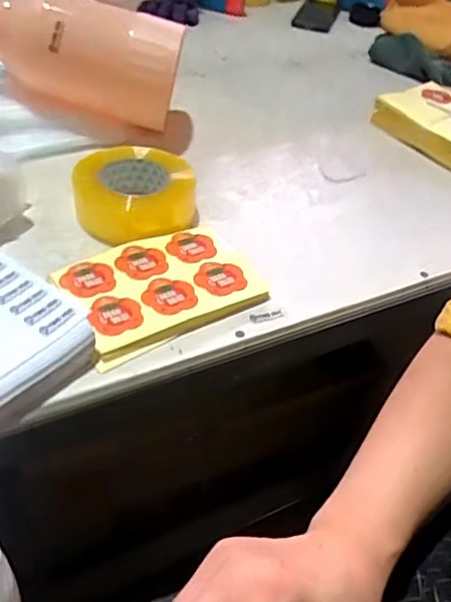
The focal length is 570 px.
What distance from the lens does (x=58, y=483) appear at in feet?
2.279

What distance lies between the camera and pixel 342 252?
2.310 feet

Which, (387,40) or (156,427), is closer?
(156,427)

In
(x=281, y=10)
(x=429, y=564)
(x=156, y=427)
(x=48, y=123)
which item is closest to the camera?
(x=429, y=564)

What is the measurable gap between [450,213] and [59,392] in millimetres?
580

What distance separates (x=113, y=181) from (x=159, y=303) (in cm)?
21.7

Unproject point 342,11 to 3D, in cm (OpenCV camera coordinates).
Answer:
(25.4, -62.6, 131.7)

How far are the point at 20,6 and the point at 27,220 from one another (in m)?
0.332

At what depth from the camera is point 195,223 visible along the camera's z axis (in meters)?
0.683

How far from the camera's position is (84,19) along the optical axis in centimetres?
76.5

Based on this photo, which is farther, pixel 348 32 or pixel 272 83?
pixel 348 32

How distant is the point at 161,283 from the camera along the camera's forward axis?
0.587 metres

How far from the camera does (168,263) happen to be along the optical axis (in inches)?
24.13

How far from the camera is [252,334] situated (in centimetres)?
56.8

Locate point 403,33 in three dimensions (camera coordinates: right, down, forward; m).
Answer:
(0.329, -0.491, 1.113)

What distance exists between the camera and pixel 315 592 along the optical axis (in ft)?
0.912

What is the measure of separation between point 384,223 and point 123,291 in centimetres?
36.3

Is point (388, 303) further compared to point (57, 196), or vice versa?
point (57, 196)

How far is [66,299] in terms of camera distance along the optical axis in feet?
1.733

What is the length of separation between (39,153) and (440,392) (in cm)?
61.8

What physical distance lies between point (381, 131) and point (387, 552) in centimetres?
67.8

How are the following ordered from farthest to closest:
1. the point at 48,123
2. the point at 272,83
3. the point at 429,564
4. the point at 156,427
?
1. the point at 272,83
2. the point at 48,123
3. the point at 156,427
4. the point at 429,564

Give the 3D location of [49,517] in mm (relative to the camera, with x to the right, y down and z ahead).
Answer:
(-226, 278, 714)
